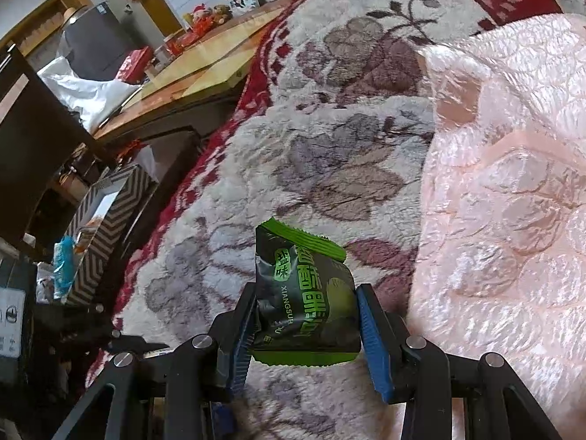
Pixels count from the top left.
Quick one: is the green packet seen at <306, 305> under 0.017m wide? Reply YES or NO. NO
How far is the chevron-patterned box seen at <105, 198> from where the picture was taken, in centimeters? ~44.6cm
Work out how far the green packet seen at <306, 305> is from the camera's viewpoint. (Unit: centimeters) ~9.2cm
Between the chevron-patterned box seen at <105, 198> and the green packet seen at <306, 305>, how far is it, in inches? ~21.7in
